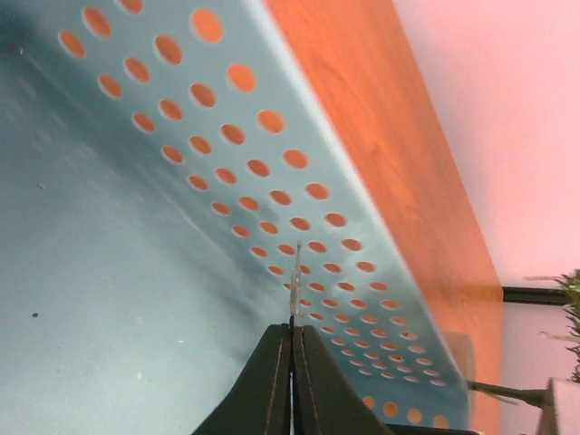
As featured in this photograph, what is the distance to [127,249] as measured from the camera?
13.6 centimetres

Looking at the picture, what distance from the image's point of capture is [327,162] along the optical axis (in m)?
0.109

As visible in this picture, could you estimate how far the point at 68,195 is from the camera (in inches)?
4.77

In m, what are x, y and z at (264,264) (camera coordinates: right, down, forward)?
(-0.011, 0.022, 0.170)

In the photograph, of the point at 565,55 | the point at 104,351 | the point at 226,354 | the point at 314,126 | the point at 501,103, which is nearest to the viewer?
the point at 314,126

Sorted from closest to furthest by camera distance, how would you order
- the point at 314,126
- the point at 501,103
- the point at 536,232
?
the point at 314,126
the point at 501,103
the point at 536,232

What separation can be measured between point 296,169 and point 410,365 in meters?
0.151

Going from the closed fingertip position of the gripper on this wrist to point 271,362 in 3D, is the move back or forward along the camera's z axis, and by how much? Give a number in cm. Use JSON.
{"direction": "back", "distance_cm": 2.3}

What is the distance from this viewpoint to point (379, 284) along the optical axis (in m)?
0.151

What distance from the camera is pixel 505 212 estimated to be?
26.40 inches

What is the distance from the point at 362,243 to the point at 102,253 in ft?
0.315

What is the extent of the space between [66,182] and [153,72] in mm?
51

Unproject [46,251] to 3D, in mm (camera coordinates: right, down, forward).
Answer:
(-79, 11, 115)

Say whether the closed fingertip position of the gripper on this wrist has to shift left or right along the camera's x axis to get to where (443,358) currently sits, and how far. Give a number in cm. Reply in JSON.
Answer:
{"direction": "right", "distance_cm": 8.2}

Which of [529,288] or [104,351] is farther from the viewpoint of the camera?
[529,288]

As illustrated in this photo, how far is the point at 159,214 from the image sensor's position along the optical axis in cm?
14.6

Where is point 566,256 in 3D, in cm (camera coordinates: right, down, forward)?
(57.2, 7.8, 71.6)

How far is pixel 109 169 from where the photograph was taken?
0.132 metres

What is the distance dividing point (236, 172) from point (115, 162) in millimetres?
48

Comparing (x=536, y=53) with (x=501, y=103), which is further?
(x=501, y=103)

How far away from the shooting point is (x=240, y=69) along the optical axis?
0.093 meters

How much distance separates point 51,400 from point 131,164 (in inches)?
3.33

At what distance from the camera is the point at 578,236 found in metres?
0.657

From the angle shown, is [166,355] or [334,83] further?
[334,83]

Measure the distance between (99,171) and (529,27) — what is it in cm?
49.0

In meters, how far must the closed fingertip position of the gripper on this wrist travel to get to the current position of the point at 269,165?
0.058

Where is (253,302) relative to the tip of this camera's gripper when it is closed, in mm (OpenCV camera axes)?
(-19, 8, 89)
